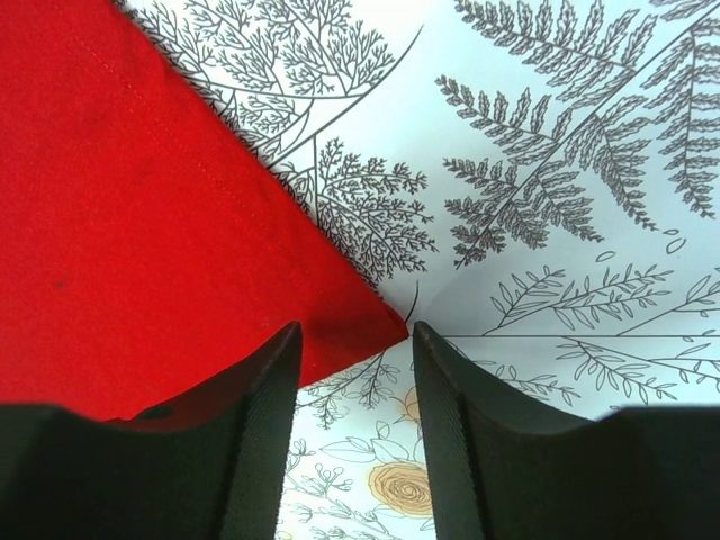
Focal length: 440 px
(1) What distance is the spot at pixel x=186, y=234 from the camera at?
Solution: 15.3cm
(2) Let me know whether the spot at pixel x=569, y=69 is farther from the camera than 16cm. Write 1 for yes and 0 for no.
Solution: 0
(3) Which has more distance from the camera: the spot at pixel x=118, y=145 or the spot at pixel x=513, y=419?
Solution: The spot at pixel x=118, y=145
